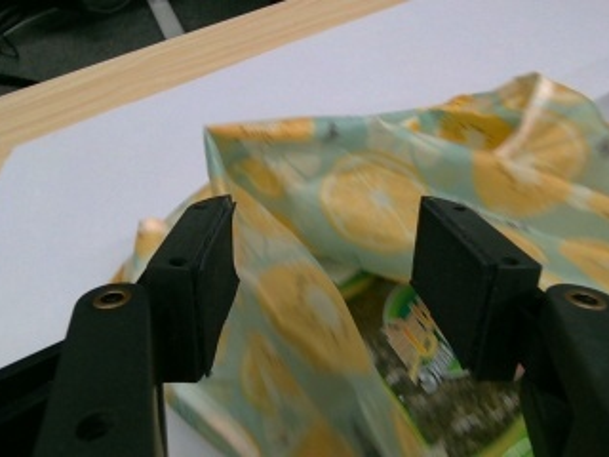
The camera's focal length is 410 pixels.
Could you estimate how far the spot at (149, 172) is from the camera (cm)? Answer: 28.6 centimetres
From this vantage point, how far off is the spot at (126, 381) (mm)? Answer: 53 millimetres
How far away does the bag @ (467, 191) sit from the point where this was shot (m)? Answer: 0.191 metres
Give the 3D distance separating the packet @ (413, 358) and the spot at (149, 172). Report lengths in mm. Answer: 209 millimetres
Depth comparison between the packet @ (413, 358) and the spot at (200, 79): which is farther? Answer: The spot at (200, 79)
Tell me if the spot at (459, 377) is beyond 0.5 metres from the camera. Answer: No
